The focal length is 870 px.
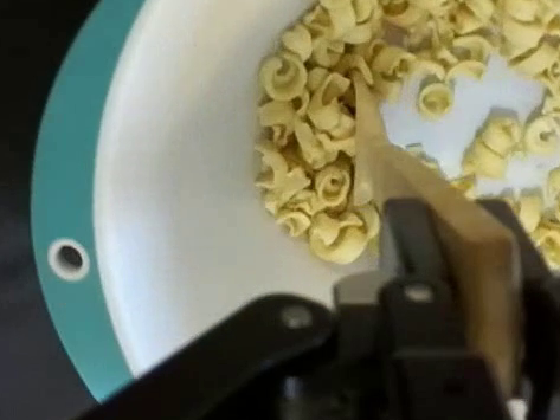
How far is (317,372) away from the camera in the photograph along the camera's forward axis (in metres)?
0.119

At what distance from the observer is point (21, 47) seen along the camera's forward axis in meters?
0.404

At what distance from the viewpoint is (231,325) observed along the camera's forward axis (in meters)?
0.119

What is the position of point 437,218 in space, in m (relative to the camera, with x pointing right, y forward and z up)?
(0.028, 0.156, -0.001)

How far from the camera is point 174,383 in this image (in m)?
0.107

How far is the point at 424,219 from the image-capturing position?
0.515 ft

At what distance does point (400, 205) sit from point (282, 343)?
0.058m

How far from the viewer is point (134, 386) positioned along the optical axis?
0.351ft

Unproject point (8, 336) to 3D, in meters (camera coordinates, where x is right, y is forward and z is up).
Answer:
(-0.140, 0.455, -0.065)

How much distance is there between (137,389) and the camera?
0.349 feet

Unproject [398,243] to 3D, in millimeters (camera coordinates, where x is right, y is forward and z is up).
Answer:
(21, 151, -6)

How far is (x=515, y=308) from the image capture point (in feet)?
0.448

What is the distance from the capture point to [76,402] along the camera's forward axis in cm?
47.3
